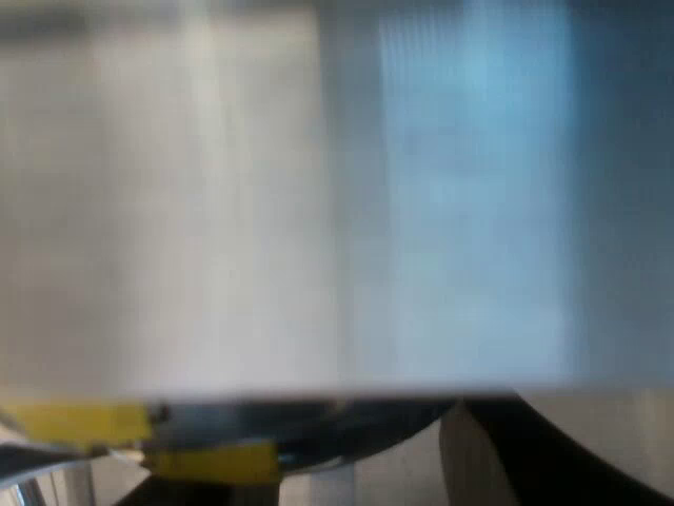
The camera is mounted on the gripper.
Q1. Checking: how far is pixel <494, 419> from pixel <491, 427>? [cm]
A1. 0.2 centimetres.

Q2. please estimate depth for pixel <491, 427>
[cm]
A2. 8.4 centimetres.

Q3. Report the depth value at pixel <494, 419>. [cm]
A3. 8.5 centimetres.

